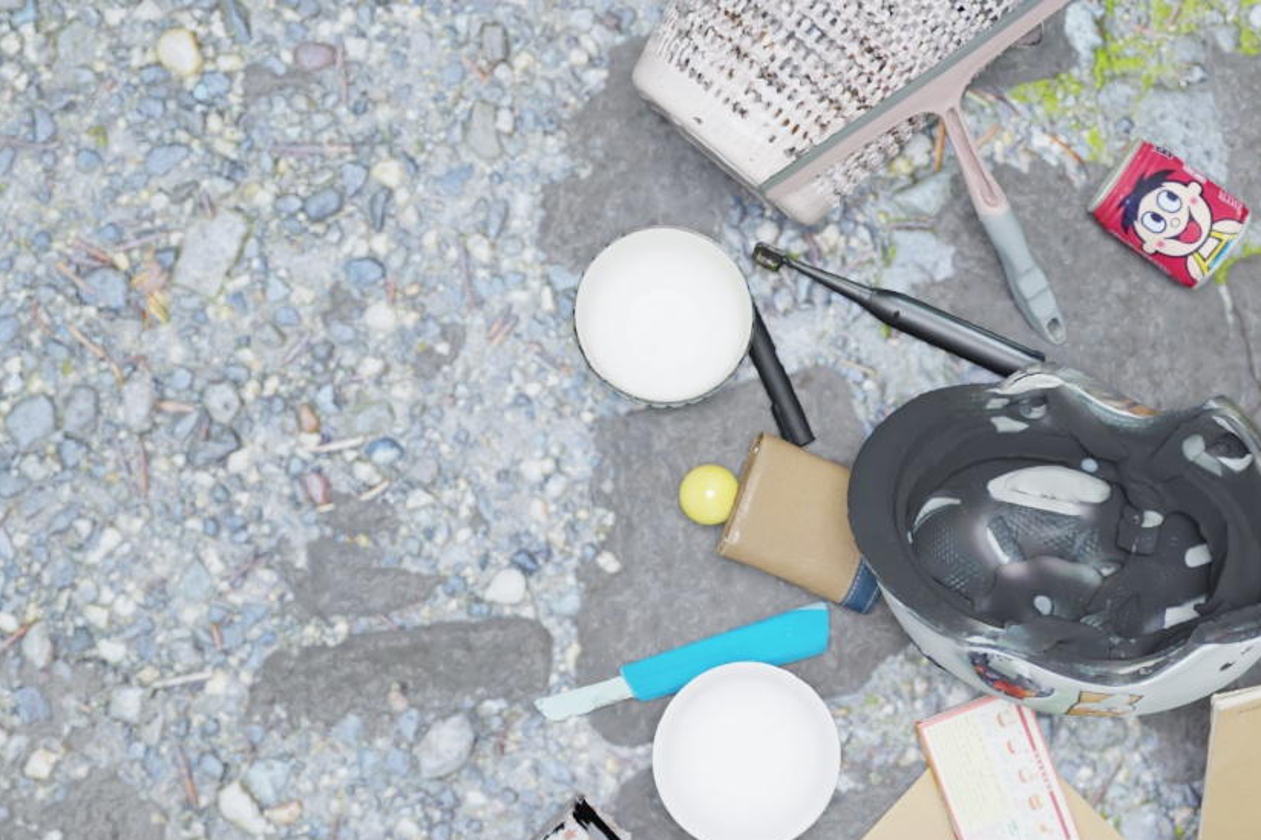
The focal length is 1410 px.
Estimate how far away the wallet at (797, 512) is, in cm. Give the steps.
Opposite edges: (723, 527), (878, 592)
Physical size across the line of sight ≈ 11.1 cm
Apparent size = √((878 - 723)² + (592 - 527)²) = 168 px
Distance from the camera = focal length · physical size / apparent size = 1410 · 11.1 / 168 = 93.2 cm
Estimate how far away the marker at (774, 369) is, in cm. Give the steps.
Opposite edges: (754, 307), (810, 444)
Physical size across the line of sight ≈ 10.0 cm
Apparent size = √((810 - 754)² + (444 - 307)²) = 148 px
Distance from the camera = focal length · physical size / apparent size = 1410 · 10.0 / 148 = 95.3 cm
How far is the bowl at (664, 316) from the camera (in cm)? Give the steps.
Opposite edges: (573, 316), (754, 316)
Physical size across the line of sight ≈ 11.9 cm
Apparent size = 754 - 573 = 181 px
Distance from the camera = focal length · physical size / apparent size = 1410 · 11.9 / 181 = 92.7 cm
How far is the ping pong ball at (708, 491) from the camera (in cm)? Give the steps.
Opposite edges: (710, 463), (710, 526)
Physical size across the line of sight ≈ 4.1 cm
Apparent size = 526 - 463 = 63 px
Distance from the camera = focal length · physical size / apparent size = 1410 · 4.1 / 63 = 91.8 cm
